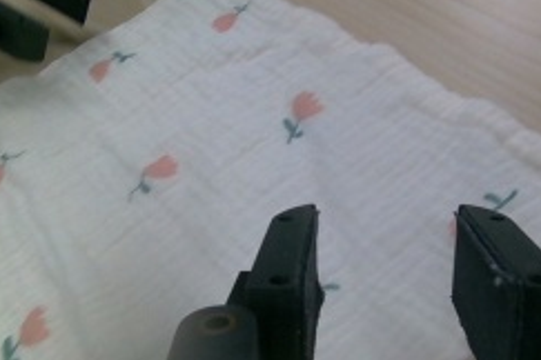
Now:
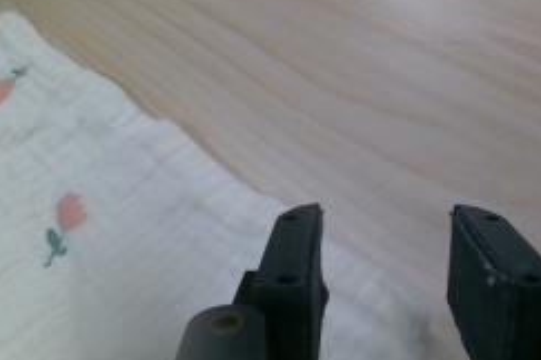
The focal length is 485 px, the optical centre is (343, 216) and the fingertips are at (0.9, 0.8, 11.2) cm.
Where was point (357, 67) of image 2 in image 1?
out of view
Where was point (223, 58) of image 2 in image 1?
[422, 2]
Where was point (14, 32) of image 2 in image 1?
out of view
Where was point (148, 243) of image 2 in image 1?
[375, 130]
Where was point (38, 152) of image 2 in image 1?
[269, 64]
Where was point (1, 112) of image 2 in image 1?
[230, 36]
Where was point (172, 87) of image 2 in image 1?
[377, 24]
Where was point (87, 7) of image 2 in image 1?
out of view
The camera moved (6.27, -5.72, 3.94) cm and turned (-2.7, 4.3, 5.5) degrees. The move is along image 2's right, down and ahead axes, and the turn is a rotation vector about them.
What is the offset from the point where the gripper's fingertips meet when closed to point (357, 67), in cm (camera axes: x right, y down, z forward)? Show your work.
Match in image 1: out of view, so can't triangulate
Estimated depth ~ 19.1 cm
Right of the camera = (x - centre x) * depth / focal length = (357 - 343) * 19.1 / 485 = 0.6 cm
Down from the camera = (y - centre y) * depth / focal length = (67 - 216) * 19.1 / 485 = -5.9 cm
Offset = (right, down, depth) - fingertips = (0.6, -5.9, 19.1) - (0.9, 0.8, 11.2) = (-0.3, -6.7, 7.9) cm
If I closed now, would that point be between the fingertips? no
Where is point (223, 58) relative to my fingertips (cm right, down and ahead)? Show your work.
Match in image 1: (422, 2)
Lens distortion: small
Corrected for the turn = (422, 2) rotated by (2.7, -4.3, -5.5) degrees = (364, -29)
Disparity in x = 364 - 223 = 141 px
Pixels from centre = 364 - 343 = 21 px
Depth = (focal length * move right - pixels from centre * move ahead) / disparity = (485 * 6.27 - 21 * 3.94) / 141 = (3040.95 - 82.74) / 141 = 2958.21 / 141 = 21.0 cm
Right of the camera = (x - centre x) * depth / focal length = (223 - 343) * 21.0 / 485 = -5.2 cm
Down from the camera = (y - centre y) * depth / focal length = (58 - 216) * 21.0 / 485 = -6.8 cm
Offset = (right, down, depth) - fingertips = (-5.2, -6.8, 21.0) - (0.9, 0.8, 11.2) = (-6.1, -7.6, 9.8) cm
If I closed now, would that point be between the fingertips? no
